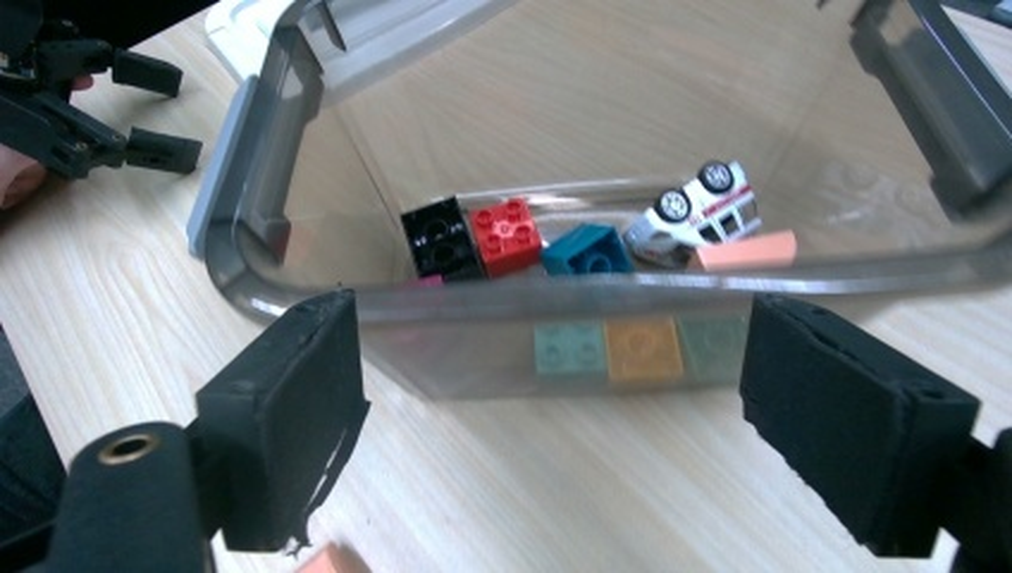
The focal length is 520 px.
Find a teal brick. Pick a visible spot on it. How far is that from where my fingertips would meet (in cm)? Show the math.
Where the fingertips would meet: at (546, 316), depth ≈ 11.2 cm
Teal brick: at (590, 251), depth ≈ 25.6 cm
Forward = object depth − fingertip depth = 25.6 − 11.2 = 14.4 cm
Right of the fingertips ≈ 3.3 cm
Down from the fingertips ≈ -2.3 cm
Straight-line distance = √(forward² + right² + down²) = √(14.4² + 3.3² + (-2.3)²) = 15.0 cm
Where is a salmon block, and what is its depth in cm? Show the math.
Position in the image: (745, 251)
Edge pixels: (690, 264), (796, 246)
Size in the image = √((796 − 690)² + (264 − 246)²) = 108 px
Actual size ≈ 4.8 cm
Distance = focal length × actual size ÷ size in the image = 520 × 4.8 ÷ 108 = 23.1 cm
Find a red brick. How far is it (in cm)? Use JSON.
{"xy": [514, 232], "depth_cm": 26.9}
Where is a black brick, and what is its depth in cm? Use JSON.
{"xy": [435, 239], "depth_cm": 27.5}
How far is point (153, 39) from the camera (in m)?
0.434
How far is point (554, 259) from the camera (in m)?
0.255
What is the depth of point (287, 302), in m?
0.139
